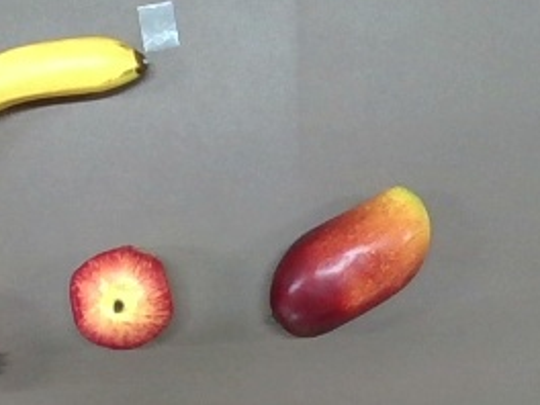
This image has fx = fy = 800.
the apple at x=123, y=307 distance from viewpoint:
49.9 centimetres
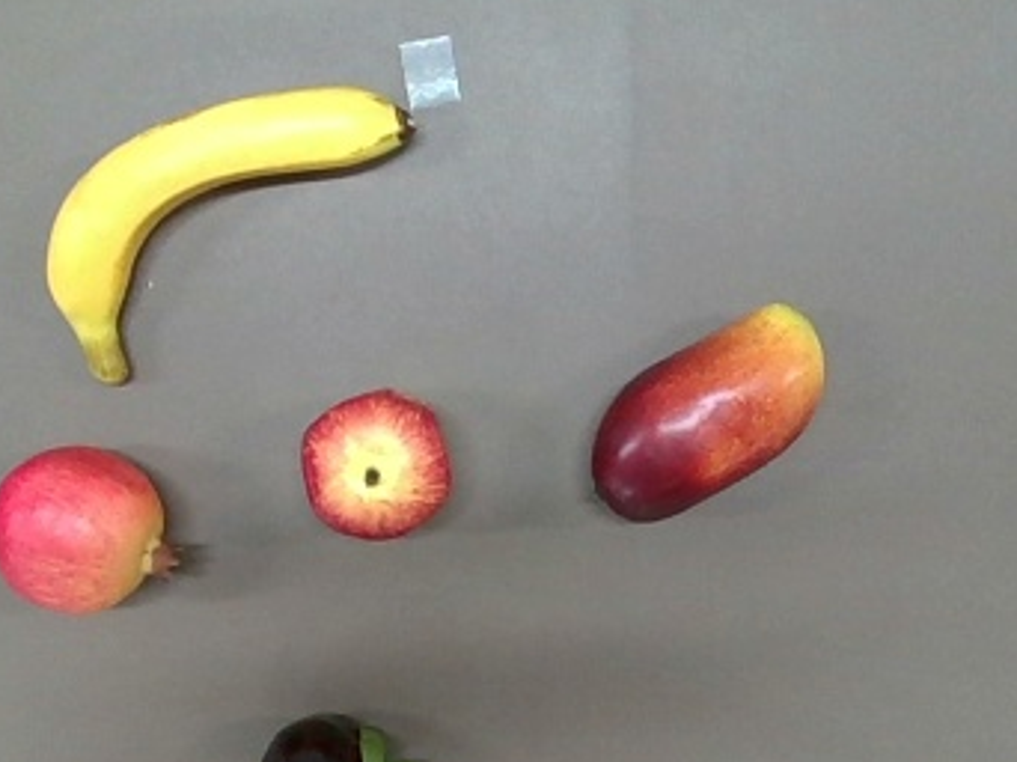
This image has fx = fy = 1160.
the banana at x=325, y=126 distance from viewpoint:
50.8 centimetres
